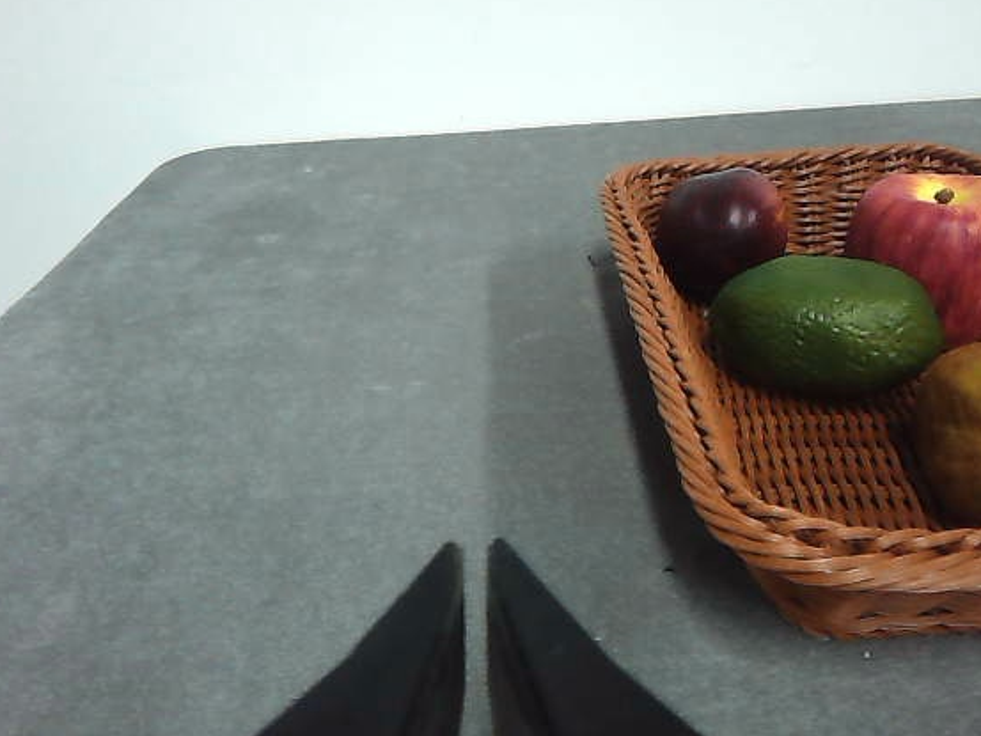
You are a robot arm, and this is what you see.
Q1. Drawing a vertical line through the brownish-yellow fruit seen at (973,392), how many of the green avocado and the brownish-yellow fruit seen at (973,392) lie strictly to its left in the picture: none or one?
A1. one

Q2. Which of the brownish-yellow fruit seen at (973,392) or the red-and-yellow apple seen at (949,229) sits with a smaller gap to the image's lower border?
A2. the brownish-yellow fruit

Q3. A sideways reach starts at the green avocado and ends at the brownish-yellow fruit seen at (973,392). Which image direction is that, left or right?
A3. right

